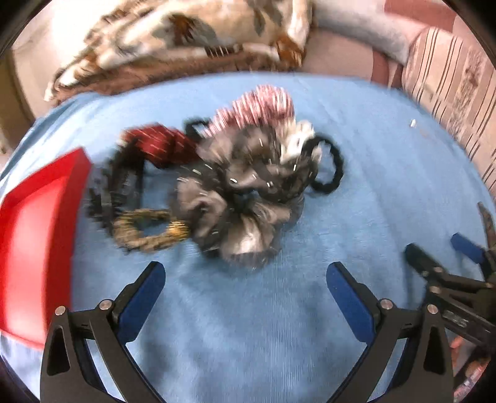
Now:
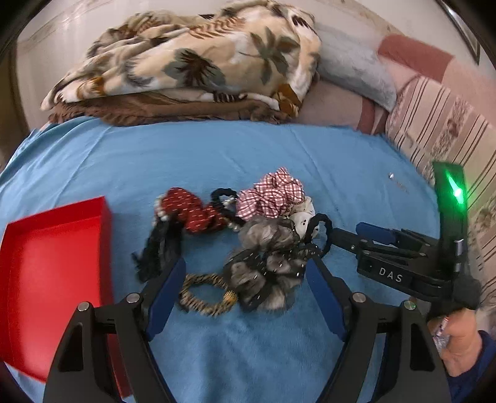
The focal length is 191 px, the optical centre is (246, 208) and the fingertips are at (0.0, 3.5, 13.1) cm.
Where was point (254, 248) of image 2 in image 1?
[213, 159]
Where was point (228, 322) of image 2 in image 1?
[181, 273]
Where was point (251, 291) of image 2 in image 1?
[206, 222]
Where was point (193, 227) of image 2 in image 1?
[153, 151]
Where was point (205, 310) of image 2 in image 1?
[138, 242]
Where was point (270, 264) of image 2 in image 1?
[229, 174]
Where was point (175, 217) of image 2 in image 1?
[134, 144]
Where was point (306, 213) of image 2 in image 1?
[301, 134]
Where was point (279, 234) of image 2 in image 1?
[247, 137]
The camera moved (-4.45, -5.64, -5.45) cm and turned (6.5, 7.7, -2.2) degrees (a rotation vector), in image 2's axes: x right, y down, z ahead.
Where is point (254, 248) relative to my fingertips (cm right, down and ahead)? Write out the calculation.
Match in image 1: (213, 159)
Lens distortion: small
Without the rotation = (213, 159) rotated by (-6.5, -7.7, 2.2) degrees = (188, 179)
Disparity in y = 179 - 248 = -69 px
Pixels from centre = 179 - 208 = -29 px
Depth = (focal length · move down - pixels from centre · move ahead) / disparity = (191 · (-5.64) - (-29) · (-5.45)) / (-69) = (-1077.24 - 158.05) / (-69) = -1235.29 / (-69) = 17.9 cm
Right of the camera = (x - centre x) · depth / focal length = (254 - 246) · 17.9 / 191 = 0.7 cm
Down from the camera = (y - centre y) · depth / focal length = (248 - 208) · 17.9 / 191 = 3.7 cm
From the fingertips = (right, down, depth) - fingertips = (0.7, 3.7, 17.9) - (0.0, 3.5, 13.1) = (0.7, 0.2, 4.8) cm
Between the fingers? no
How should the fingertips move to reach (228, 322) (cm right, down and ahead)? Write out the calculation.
Match in image 1: (181, 273)
Lens distortion: significant, but it mostly cancels in the depth
Without the rotation = (181, 273) rotated by (-6.5, -7.7, 2.2) degrees = (144, 300)
Disparity in x = 144 - 228 = -84 px
Pixels from centre = 144 - 246 = -102 px
Depth = (focal length · move right - pixels from centre · move ahead) / disparity = (191 · (-4.45) - (-102) · (-5.45)) / (-84) = (-849.95 - 555.9) / (-84) = -1405.85 / (-84) = 16.7 cm
Right of the camera ≈ -1.9 cm
Down from the camera ≈ 11.6 cm
From the fingertips = (right, down, depth) - fingertips = (-1.9, 11.6, 16.7) - (0.0, 3.5, 13.1) = (-1.9, 8.1, 3.6) cm
Between the fingers? no
